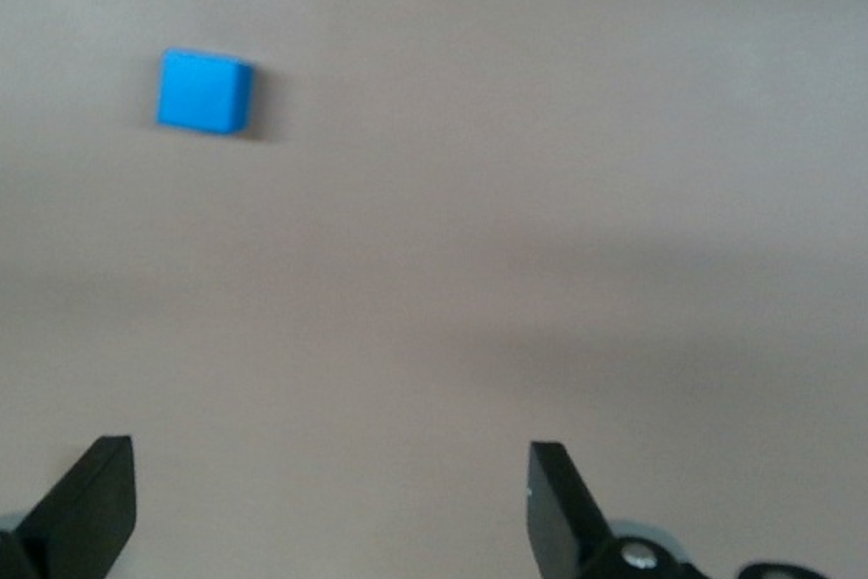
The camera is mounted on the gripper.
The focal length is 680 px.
how far ahead along the gripper direction is the blue block
A. 14.0 cm
B. 56.1 cm
C. 7.0 cm
D. 28.0 cm
=> D.
Which way is the blue block from the gripper, left or right?
A. left
B. right
=> A.
Which way, up or down in the wrist camera picture, should the jaws move so they point straight at the blue block?
A. down
B. up
=> B.
